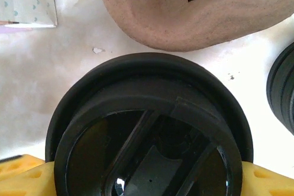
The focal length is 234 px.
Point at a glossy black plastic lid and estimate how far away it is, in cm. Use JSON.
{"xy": [147, 163], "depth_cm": 8.5}
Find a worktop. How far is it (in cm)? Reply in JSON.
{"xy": [10, 81], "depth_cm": 24.0}
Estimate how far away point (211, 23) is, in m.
0.106
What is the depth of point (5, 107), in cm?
24.9
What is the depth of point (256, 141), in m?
0.209
